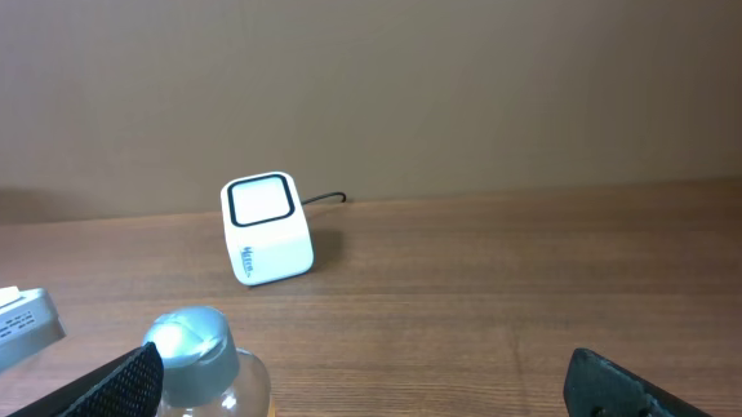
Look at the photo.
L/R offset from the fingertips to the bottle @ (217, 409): Left by 5.4 cm
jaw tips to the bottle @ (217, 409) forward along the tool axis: 3.7 cm
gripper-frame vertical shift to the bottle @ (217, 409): Down by 5.8 cm
